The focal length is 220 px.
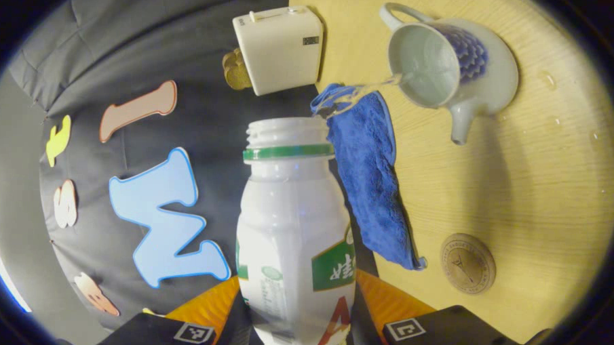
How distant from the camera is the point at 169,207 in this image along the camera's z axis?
39.5cm

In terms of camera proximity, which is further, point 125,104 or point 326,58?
point 125,104

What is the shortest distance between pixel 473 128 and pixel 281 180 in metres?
0.163

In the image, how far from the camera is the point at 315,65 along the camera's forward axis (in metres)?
0.367

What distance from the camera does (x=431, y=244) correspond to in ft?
0.780

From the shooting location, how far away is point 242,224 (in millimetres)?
88

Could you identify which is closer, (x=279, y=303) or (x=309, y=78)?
(x=279, y=303)

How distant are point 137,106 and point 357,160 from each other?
1.924ft

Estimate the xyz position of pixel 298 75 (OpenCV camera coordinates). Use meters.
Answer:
(-0.015, -0.219, 0.387)

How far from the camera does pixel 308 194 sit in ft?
0.270

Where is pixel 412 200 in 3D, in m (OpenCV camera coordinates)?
(0.144, 0.043, 0.265)

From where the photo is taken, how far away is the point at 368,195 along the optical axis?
12.88 inches

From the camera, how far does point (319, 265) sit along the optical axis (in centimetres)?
7.8

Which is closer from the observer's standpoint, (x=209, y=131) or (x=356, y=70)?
(x=356, y=70)

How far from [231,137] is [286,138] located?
382 millimetres

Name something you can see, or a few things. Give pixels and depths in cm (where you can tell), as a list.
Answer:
- lidless teapot (449, 69)
- coaster (468, 262)
- blue cloth (368, 188): 32.6 cm
- tabletop (525, 188)
- water bottle (294, 249)

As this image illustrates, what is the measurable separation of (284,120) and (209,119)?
1.366 feet

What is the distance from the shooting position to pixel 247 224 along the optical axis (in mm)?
86
